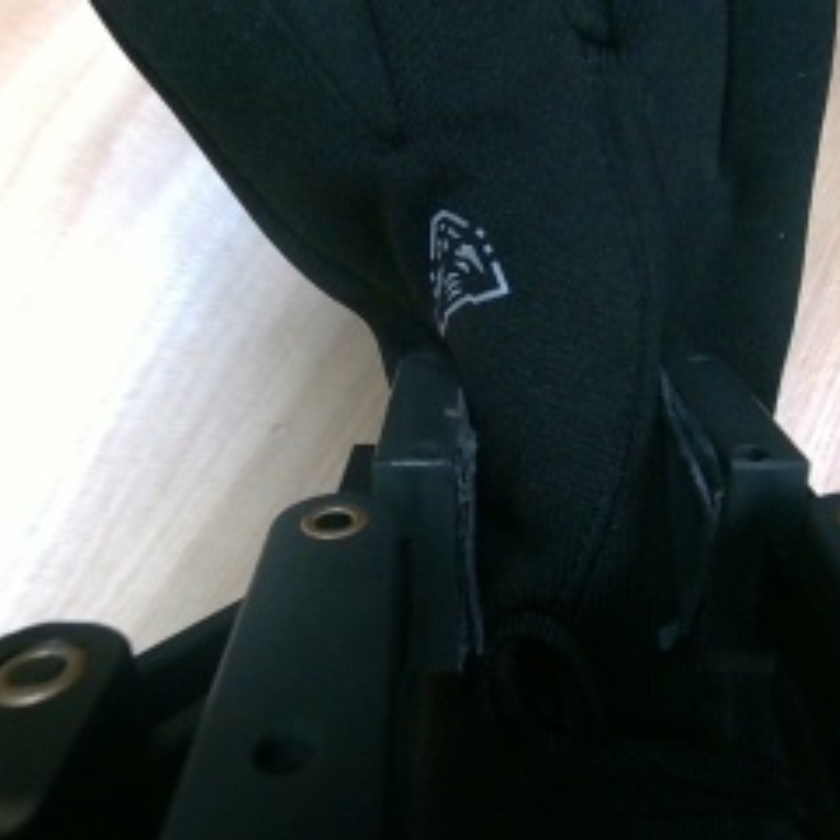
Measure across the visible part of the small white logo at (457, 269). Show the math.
Real span ≈ 1.2 cm
Edge pixels: (435, 217), (472, 304)
Span in pixels = √((472 - 435)² + (304 - 217)²) = 95 px
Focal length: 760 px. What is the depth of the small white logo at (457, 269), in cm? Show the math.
Depth = focal length · real span / span in pixels = 760 · 1.2 / 95 = 9.6 cm
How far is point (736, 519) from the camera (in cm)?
8.1
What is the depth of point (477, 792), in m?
0.086
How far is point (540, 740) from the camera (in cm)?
8.9
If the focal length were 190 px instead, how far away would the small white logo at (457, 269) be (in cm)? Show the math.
Depth = focal length · real span / span in pixels = 190 · 1.2 / 95 = 2.4 cm
